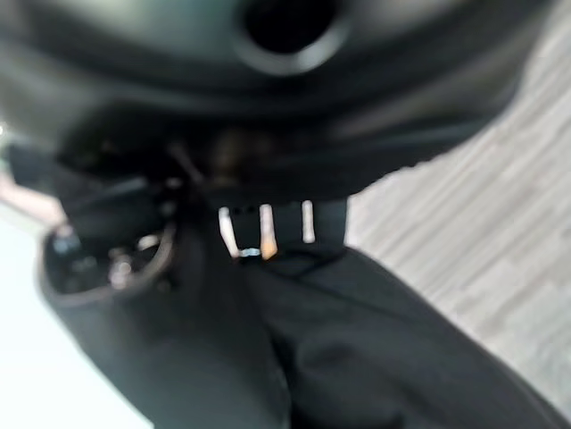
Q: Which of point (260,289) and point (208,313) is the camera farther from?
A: Point (260,289)
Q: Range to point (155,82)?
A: Around 4.4 cm
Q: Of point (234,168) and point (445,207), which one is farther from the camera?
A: Point (445,207)
